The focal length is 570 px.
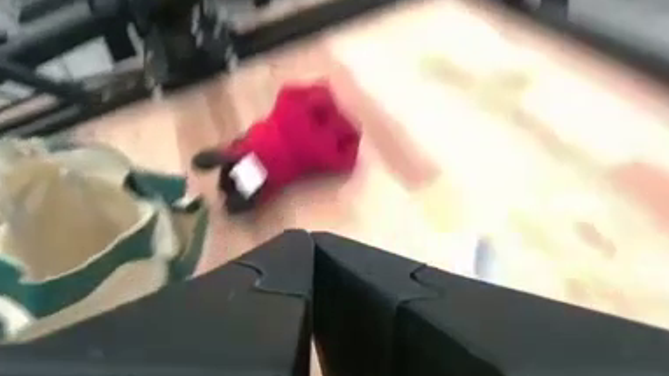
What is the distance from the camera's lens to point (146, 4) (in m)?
0.674

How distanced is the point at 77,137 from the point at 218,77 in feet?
0.643

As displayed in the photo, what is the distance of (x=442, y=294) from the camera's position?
0.073 metres

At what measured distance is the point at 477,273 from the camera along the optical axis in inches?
14.94

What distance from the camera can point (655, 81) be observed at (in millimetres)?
501

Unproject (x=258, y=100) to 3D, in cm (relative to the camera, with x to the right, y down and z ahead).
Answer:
(-8.9, -10.1, 65.1)

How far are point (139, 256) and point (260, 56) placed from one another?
1.744 feet

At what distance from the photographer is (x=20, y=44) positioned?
903 millimetres

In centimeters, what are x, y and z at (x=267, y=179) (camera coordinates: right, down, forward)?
(-5.8, -0.8, 48.0)

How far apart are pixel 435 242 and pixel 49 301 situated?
10.20 inches

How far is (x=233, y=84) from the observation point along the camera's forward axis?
0.698 metres

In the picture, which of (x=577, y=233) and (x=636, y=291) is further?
(x=577, y=233)

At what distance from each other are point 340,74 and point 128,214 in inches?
16.43

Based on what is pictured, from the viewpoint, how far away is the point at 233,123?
617 mm

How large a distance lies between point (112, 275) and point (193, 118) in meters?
0.426

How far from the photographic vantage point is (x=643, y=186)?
0.410 meters

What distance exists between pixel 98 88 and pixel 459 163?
1.717ft

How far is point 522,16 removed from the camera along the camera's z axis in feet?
2.145

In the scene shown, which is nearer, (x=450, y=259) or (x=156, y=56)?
(x=450, y=259)

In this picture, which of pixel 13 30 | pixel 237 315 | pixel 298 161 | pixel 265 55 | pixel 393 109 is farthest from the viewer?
pixel 13 30

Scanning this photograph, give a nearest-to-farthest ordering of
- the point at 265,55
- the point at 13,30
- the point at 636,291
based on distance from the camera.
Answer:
1. the point at 636,291
2. the point at 265,55
3. the point at 13,30

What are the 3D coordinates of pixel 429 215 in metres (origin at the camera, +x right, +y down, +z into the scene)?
(0.068, 0.020, 0.433)

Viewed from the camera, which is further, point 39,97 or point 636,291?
point 39,97
